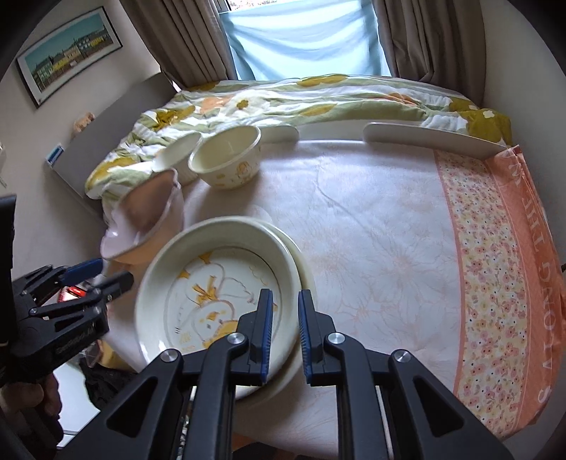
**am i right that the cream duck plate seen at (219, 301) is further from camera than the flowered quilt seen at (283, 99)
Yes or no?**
No

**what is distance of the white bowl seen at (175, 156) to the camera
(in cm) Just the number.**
36.8

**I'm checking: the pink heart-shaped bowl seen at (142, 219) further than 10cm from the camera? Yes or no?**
Yes

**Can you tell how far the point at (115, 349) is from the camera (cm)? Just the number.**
20.7

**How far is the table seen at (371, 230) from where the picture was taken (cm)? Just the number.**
21.5

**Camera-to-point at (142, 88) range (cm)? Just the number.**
93.0

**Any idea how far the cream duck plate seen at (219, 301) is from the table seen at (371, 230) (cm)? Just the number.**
16.8

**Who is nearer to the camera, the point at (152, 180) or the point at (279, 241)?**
point at (279, 241)

